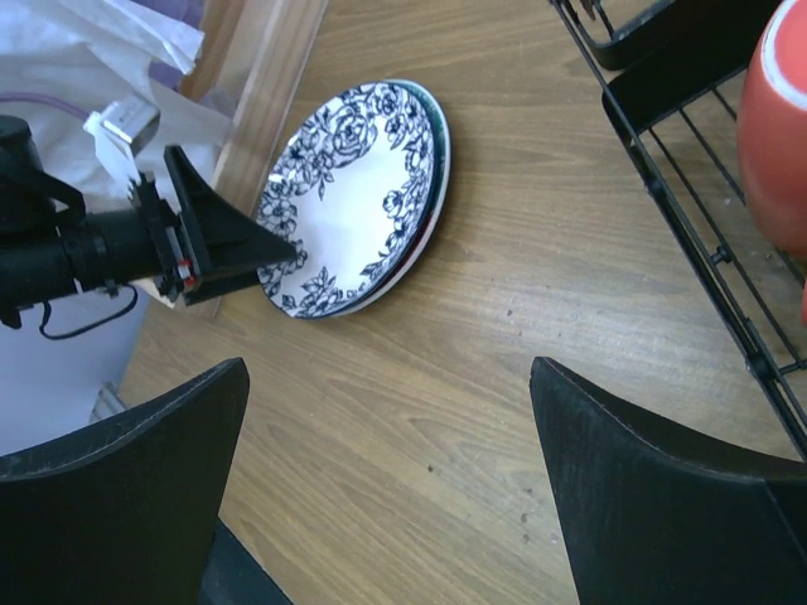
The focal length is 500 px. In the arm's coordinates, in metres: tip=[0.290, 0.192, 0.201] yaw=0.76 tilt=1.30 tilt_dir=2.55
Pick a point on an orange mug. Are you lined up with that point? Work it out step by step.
Orange mug: pixel (772, 120)
Where the gripper would land if lowered vertically: (598, 422)
Offset right in the image ≈ 0.110 m
Offset up in the image ≈ 0.076 m
Image right, in the arm's axes = (cos(yaw), sin(yaw)) = (cos(0.76), sin(0.76)) = (0.725, 0.689)
Image up, in the arm's axes = (-sin(yaw), cos(yaw)) = (-0.689, 0.725)
Move = offset right * image right + offset up * image up = 0.110 * (0.725, 0.689) + 0.076 * (-0.689, 0.725) = (0.027, 0.131) m
Target = tip + move = (0.290, 0.192) + (0.027, 0.131) = (0.317, 0.323) m
Length of the move = sqrt(0.027^2 + 0.131^2) = 0.134 m
Lined up (within 0.02 m)? 0.134 >= 0.02, so no
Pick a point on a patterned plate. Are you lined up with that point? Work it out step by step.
Patterned plate: pixel (346, 194)
Where the gripper would land if lowered vertically: (598, 422)
Offset right in the image ≈ -0.181 m
Offset up in the image ≈ 0.212 m
Image right, in the arm's axes = (cos(yaw), sin(yaw)) = (cos(0.76), sin(0.76)) = (0.725, 0.689)
Image up, in the arm's axes = (-sin(yaw), cos(yaw)) = (-0.689, 0.725)
Move = offset right * image right + offset up * image up = -0.181 * (0.725, 0.689) + 0.212 * (-0.689, 0.725) = (-0.277, 0.029) m
Target = tip + move = (0.290, 0.192) + (-0.277, 0.029) = (0.013, 0.221) m
Length of the move = sqrt((-0.277)^2 + 0.029^2) = 0.279 m
Lined up (within 0.02 m)? 0.279 >= 0.02, so no
